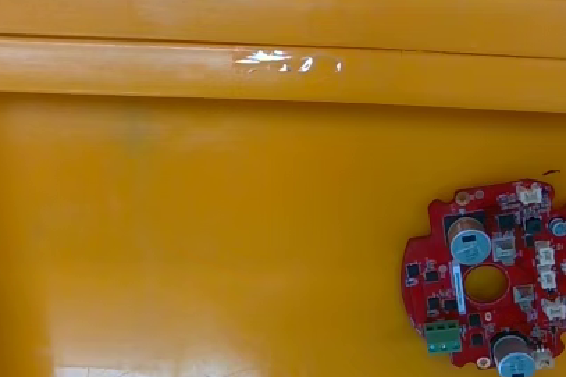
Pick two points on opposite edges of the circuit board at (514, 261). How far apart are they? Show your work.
True size ≈ 9.1 cm
Edge pixels: (455, 363), (553, 195)
Size in the image = √((553 - 455)² + (363 - 195)²) = 194 px
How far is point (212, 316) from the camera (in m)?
0.257
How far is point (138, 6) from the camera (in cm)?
14.9
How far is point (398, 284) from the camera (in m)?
0.253
